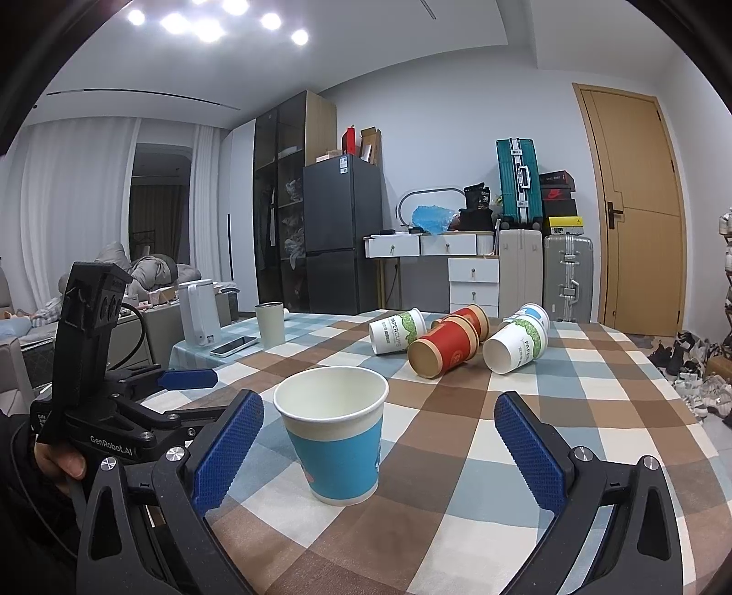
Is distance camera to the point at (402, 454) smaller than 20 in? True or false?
True
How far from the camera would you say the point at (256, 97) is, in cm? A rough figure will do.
212
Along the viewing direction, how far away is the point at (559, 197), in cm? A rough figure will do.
152
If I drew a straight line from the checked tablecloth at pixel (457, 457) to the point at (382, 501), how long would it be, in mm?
76
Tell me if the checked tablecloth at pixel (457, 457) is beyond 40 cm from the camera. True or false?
False
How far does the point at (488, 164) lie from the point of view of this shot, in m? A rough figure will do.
1.94
